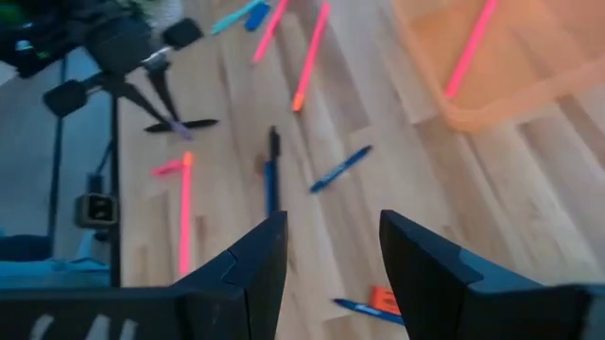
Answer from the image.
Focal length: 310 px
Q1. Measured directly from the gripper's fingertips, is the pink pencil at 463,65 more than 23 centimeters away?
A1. Yes.

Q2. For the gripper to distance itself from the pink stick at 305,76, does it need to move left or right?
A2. Right.

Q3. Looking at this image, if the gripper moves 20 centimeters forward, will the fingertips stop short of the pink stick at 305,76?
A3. Yes.

